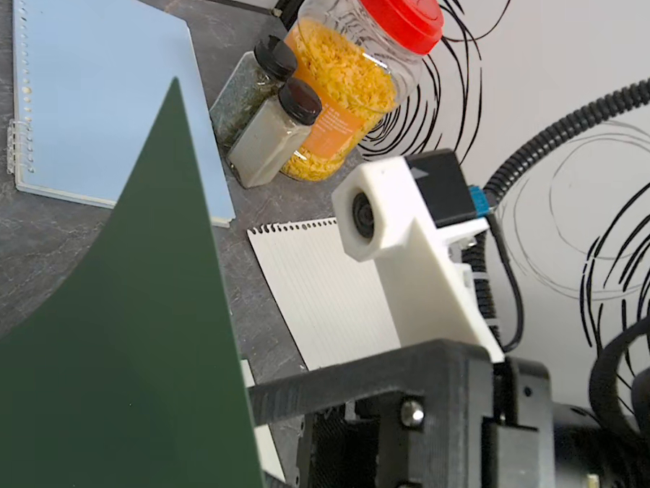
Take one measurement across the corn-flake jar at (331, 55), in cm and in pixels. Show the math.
Actual size ≈ 12.4 cm
Edge pixels: (296, 21), (389, 111)
Apparent size = √((389 - 296)² + (111 - 21)²) = 129 px
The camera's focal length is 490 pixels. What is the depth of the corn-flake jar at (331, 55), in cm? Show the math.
Distance from the camera = focal length · actual size / apparent size = 490 · 12.4 / 129 = 47.1 cm
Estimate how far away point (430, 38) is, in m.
0.457
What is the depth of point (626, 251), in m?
0.556
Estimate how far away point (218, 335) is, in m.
0.101
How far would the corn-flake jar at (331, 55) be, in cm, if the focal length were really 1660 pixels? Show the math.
Distance from the camera = focal length · actual size / apparent size = 1660 · 12.4 / 129 = 159.6 cm
